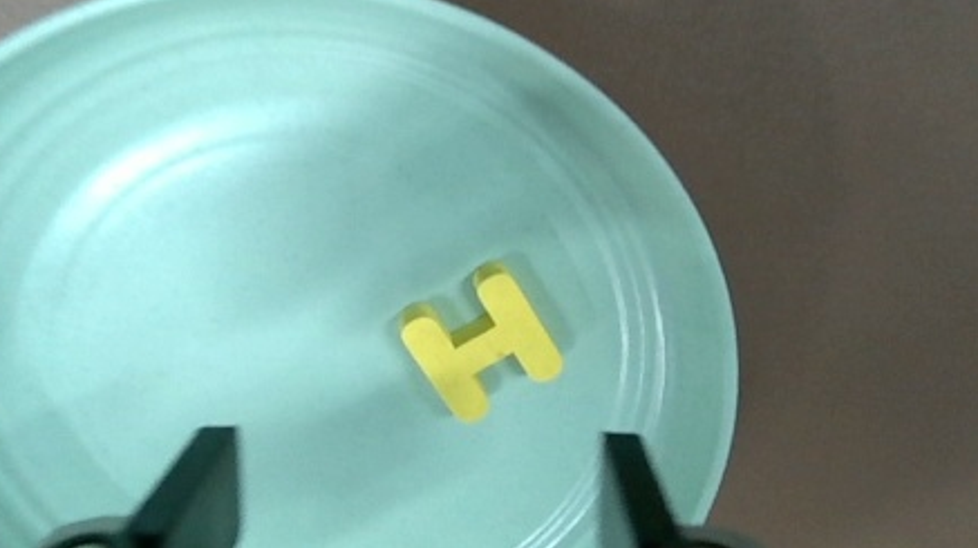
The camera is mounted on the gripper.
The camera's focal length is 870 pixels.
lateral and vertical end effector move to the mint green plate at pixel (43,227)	0.09 meters left; 0.05 meters up
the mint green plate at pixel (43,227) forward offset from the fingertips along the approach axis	0.04 meters
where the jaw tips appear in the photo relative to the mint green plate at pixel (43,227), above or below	below
